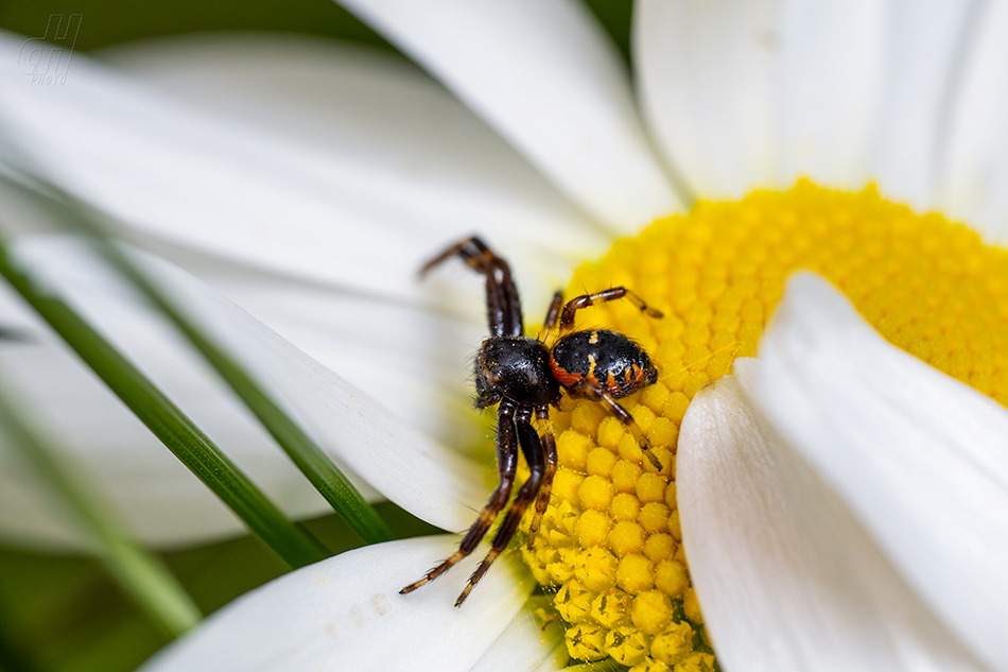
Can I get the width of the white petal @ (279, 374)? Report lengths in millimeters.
5 mm
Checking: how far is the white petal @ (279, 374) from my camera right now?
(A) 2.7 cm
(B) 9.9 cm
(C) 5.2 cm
(A)
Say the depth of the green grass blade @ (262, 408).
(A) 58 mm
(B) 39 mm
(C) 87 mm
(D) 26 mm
(D)
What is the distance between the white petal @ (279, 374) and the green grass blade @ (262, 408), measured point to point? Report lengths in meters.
0.002 m
